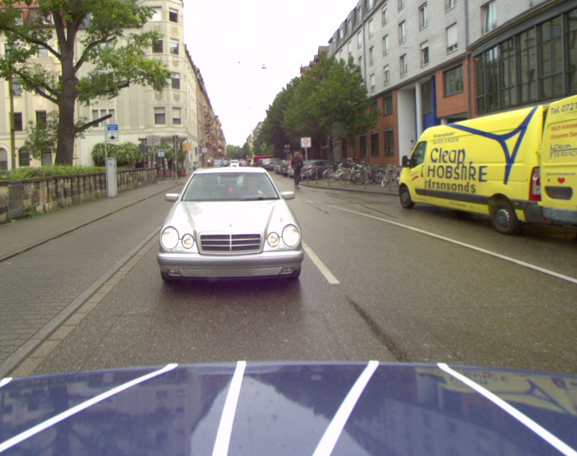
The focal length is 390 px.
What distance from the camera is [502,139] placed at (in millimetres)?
8142

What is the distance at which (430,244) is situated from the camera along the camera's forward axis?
26.7 ft

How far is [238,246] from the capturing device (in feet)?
14.4

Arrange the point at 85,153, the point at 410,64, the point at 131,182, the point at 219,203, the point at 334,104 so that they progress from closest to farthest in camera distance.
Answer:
the point at 219,203 → the point at 131,182 → the point at 410,64 → the point at 334,104 → the point at 85,153

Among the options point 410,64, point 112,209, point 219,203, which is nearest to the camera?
point 219,203

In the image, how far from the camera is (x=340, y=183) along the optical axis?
21350 millimetres

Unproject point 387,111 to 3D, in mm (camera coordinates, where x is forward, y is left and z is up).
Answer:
(36633, -9104, 10933)

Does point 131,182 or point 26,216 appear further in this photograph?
point 131,182

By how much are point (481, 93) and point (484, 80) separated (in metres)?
0.94

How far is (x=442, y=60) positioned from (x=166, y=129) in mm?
25325

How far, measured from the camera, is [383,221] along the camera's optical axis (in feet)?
35.3

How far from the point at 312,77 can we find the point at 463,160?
113 feet

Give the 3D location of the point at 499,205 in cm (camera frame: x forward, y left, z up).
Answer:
(868, -428, 54)

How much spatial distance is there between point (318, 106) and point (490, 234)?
27628 millimetres

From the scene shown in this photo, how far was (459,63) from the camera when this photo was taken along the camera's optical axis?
2464cm

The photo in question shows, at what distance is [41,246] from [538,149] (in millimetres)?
9420

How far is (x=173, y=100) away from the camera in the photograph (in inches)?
1473

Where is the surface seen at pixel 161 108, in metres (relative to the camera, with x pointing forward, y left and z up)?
(37.37, 13.08, 12.07)

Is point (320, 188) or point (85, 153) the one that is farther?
point (85, 153)

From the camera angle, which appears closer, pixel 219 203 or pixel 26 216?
pixel 219 203

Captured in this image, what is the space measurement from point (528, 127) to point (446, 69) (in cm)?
2149

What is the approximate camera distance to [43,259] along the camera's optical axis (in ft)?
21.8

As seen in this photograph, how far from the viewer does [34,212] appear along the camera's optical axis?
34.2 feet
